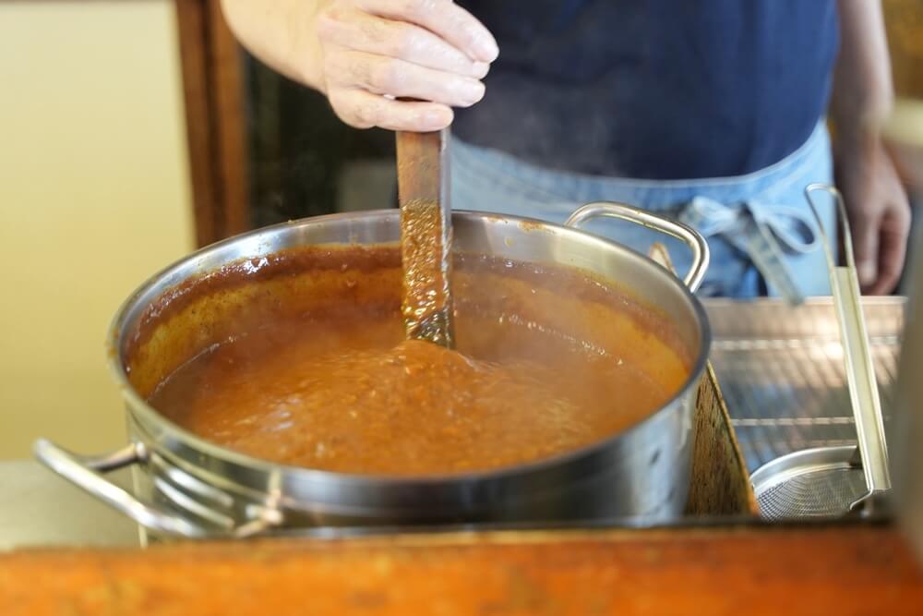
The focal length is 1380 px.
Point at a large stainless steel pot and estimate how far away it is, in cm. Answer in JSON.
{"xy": [335, 499], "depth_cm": 75.9}
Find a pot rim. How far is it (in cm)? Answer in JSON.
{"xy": [369, 477], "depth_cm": 75.1}
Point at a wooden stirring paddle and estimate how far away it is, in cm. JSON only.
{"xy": [425, 235], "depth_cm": 104.5}
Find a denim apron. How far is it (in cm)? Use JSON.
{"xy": [716, 208], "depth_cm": 134.4}
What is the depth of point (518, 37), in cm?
135.7
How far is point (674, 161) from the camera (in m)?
1.36
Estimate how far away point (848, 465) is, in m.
1.03
